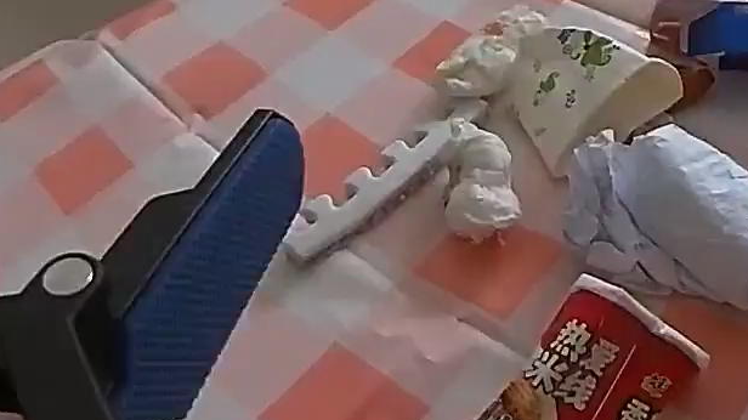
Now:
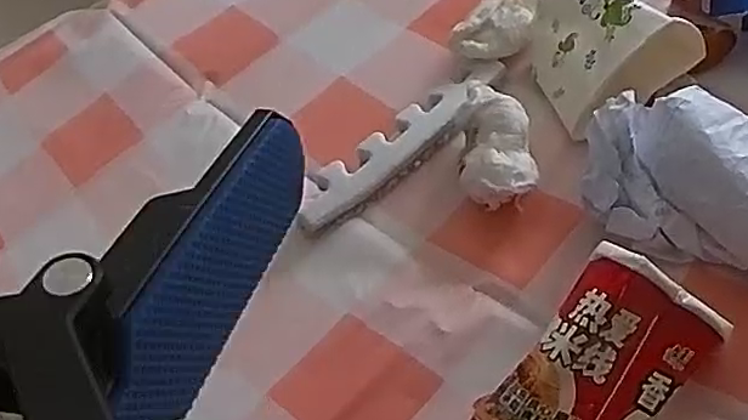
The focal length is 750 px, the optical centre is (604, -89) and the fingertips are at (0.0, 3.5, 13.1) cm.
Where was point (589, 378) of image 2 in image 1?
[570, 405]
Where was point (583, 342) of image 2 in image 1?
[564, 371]
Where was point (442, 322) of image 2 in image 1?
[427, 351]
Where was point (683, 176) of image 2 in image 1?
[660, 212]
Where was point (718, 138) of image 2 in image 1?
[694, 176]
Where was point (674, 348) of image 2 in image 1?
[652, 377]
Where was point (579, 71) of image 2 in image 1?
[560, 109]
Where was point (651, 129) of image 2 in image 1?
[630, 166]
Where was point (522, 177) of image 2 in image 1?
[505, 212]
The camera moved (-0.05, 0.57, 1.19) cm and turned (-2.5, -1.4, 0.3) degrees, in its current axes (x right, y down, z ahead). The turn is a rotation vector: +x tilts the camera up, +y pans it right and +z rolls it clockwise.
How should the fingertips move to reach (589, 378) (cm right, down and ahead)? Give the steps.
Match in image 1: (570, 405)
Lens distortion: too large to triangulate
Depth by eye: about 21.7 cm
Right of the camera: about -0.5 cm
Down from the camera: about 15.7 cm
Offset = (right, down, depth) - fingertips = (-0.5, 15.7, 21.7) - (0.0, 3.5, 13.1) = (-0.5, 12.2, 8.6) cm
Would closing now pinch that exact spot? no
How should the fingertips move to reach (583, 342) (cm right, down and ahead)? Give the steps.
Match in image 1: (564, 371)
Lens distortion: too large to triangulate
Depth by eye: about 22.5 cm
Right of the camera: about -0.7 cm
Down from the camera: about 14.7 cm
Offset = (right, down, depth) - fingertips = (-0.7, 14.7, 22.5) - (0.0, 3.5, 13.1) = (-0.7, 11.2, 9.4) cm
Would closing now pinch that exact spot? no
